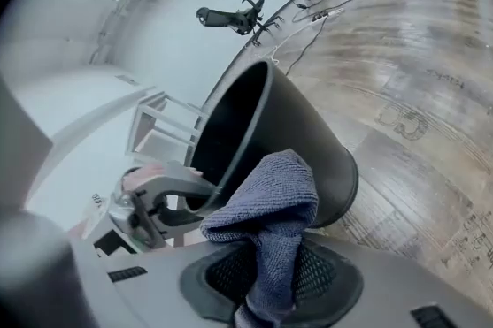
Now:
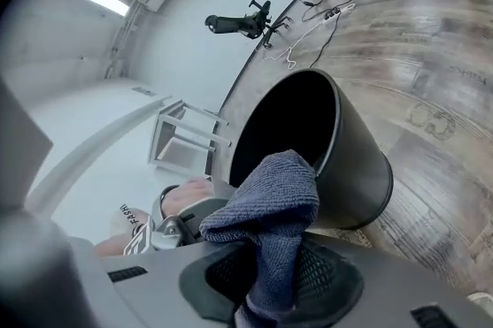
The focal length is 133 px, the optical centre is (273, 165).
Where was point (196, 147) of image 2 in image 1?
[175, 141]
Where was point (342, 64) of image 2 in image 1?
[321, 64]
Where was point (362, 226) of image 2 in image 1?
[326, 225]
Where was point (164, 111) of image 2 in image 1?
[144, 102]
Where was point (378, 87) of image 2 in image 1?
[351, 87]
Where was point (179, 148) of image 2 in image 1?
[158, 141]
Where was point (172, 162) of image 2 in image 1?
[149, 155]
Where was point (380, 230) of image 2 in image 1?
[342, 229]
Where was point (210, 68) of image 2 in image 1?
[197, 61]
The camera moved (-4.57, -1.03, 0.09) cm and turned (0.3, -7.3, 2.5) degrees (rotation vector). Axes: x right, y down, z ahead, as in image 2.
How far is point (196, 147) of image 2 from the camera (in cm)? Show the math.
In image 1: (175, 141)
Lens distortion: too large to triangulate
Depth ≈ 199.8 cm
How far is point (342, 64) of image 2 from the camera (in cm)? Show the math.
In image 1: (321, 64)
Lens distortion: too large to triangulate
Depth ≈ 42.8 cm
